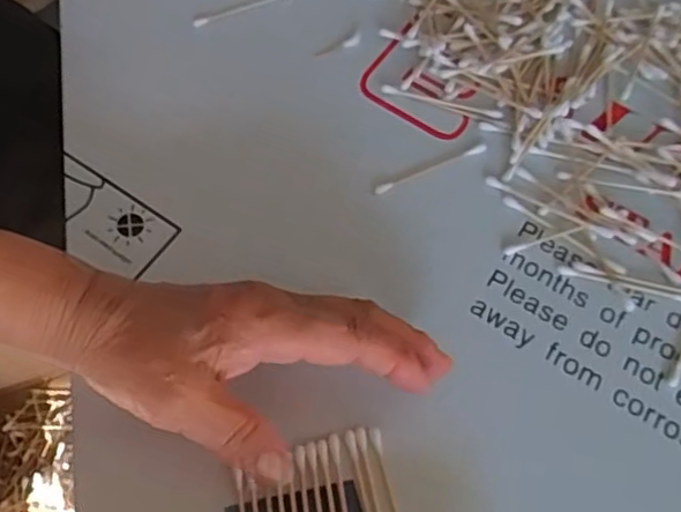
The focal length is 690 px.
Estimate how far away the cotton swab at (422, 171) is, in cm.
39.4
